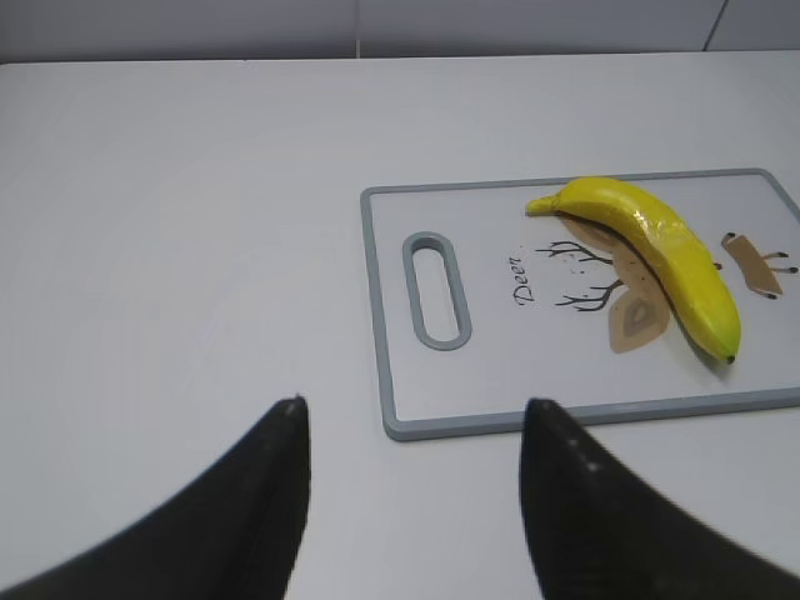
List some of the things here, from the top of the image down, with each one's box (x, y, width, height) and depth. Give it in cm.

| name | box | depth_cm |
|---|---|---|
| white cutting board | [362, 170, 438, 270] | 42.0 |
| yellow banana | [525, 178, 216, 186] | 42.7 |

